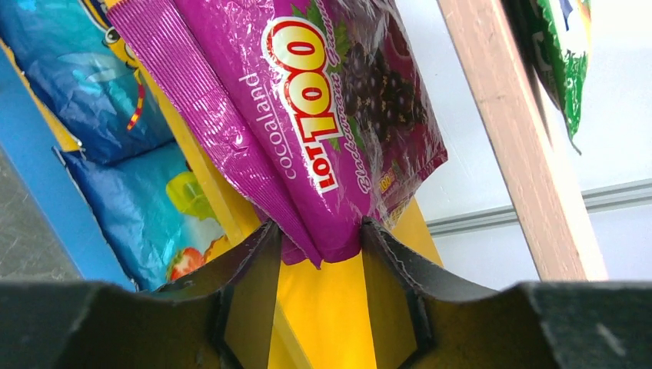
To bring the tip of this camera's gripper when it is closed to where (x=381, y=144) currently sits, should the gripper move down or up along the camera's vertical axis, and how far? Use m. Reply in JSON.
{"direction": "up", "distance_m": 0.036}

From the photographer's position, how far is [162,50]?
0.110 m

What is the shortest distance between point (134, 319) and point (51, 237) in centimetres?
37.8

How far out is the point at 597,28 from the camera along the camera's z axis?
0.433 meters

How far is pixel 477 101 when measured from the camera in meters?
0.090

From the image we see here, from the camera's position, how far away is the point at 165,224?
232 millimetres

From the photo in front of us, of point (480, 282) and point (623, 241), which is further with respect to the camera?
point (480, 282)

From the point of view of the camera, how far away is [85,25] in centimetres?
22.1

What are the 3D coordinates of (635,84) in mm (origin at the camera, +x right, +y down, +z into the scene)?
(434, -142, 461)

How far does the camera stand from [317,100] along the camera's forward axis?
0.395ft

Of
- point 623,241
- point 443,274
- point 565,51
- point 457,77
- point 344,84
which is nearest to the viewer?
point 443,274

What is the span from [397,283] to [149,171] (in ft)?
0.695

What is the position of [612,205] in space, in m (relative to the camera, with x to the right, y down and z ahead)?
(0.497, 0.034, 0.568)

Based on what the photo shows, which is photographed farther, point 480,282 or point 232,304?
point 480,282

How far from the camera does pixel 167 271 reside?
0.229 metres

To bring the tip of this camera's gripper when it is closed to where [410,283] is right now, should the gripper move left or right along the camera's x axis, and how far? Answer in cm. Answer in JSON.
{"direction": "right", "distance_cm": 2.1}

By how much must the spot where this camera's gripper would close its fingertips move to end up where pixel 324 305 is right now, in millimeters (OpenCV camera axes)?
(2, 55, 49)

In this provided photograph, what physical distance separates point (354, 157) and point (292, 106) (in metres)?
0.032

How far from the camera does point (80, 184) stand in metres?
0.212

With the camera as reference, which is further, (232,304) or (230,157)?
(230,157)

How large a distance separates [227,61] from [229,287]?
76mm

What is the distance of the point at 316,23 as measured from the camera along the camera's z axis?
121 mm

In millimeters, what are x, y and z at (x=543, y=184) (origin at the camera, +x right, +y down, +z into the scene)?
(60, 0, 90)

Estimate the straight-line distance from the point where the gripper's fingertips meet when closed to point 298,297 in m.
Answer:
0.058

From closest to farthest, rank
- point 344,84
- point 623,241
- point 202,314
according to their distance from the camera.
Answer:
point 202,314
point 344,84
point 623,241

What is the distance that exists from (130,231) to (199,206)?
0.049 metres

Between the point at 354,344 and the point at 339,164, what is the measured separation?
13.8 cm
